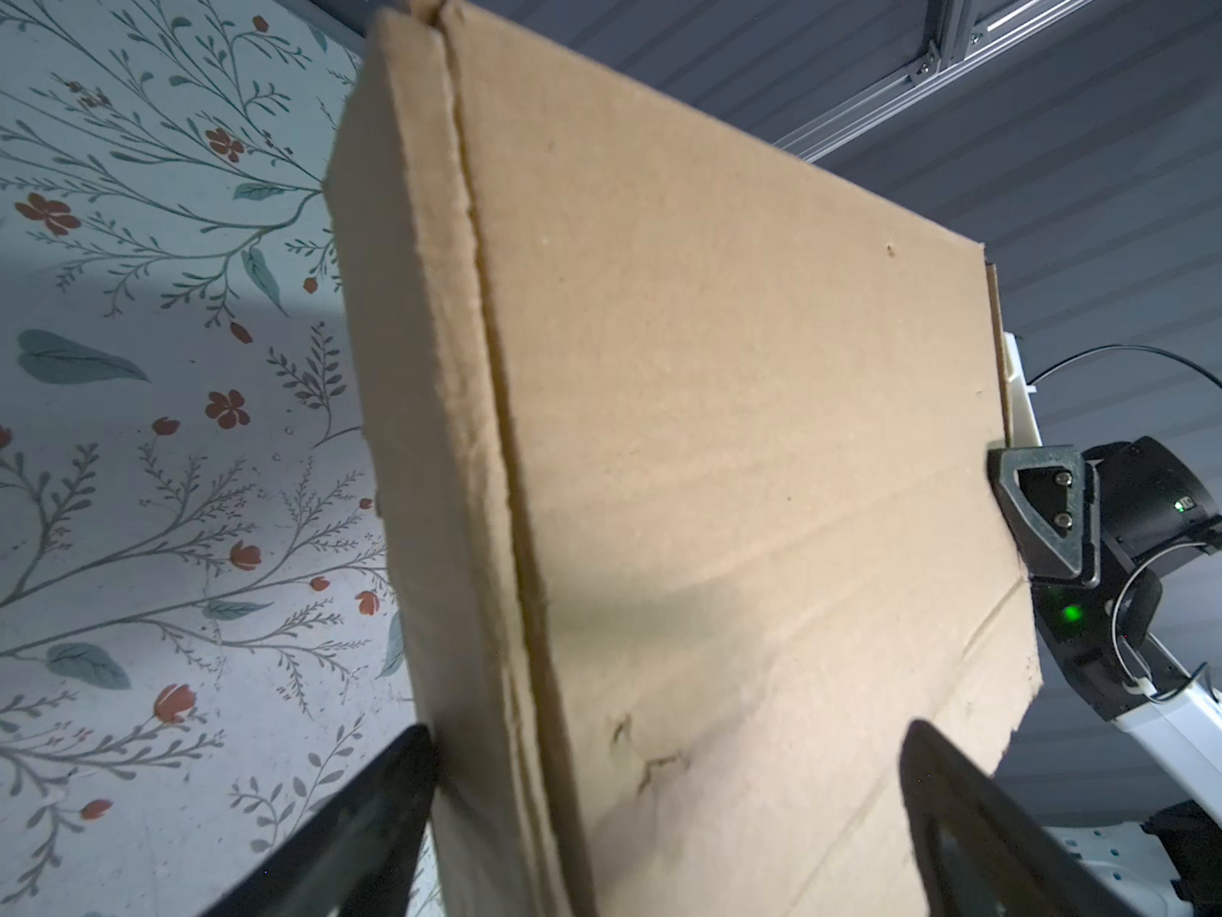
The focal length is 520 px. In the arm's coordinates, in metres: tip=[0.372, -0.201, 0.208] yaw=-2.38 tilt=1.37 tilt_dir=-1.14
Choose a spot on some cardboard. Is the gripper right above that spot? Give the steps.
Cardboard: pixel (674, 345)
Where the gripper would land: (662, 756)
Offset right in the picture: about -0.037 m, after correcting for the viewing angle (in raw pixels, the point is right of the landing spot)
Offset up in the picture: about 0.054 m
Picture right, in the arm's axes = (cos(yaw), sin(yaw)) = (cos(-2.38), sin(-2.38)) = (-0.724, -0.690)
Picture up, in the arm's axes = (-sin(yaw), cos(yaw)) = (0.690, -0.724)
Move = offset right * picture right + offset up * picture up = -0.037 * (-0.724, -0.690) + 0.054 * (0.690, -0.724) = (0.064, -0.014) m
New position = tip + move = (0.372, -0.201) + (0.064, -0.014) = (0.436, -0.215) m
Distance to move = sqrt(0.064^2 + (-0.014)^2) = 0.066 m
Lined up (within 0.02 m)? 0.066 >= 0.02, so no
